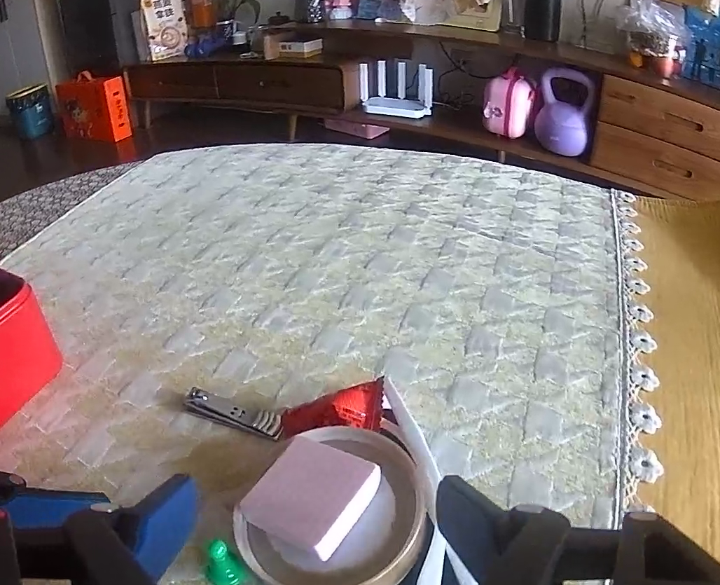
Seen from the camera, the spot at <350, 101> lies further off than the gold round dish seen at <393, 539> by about 62.5 inches.
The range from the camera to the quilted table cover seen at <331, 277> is 14.2 inches.
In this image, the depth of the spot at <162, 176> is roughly 20.6 inches.
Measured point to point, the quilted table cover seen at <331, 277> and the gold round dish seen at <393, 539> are 8.5 inches apart.
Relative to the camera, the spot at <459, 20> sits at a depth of 62.8 inches.
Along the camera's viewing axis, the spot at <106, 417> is 10.1 inches out.
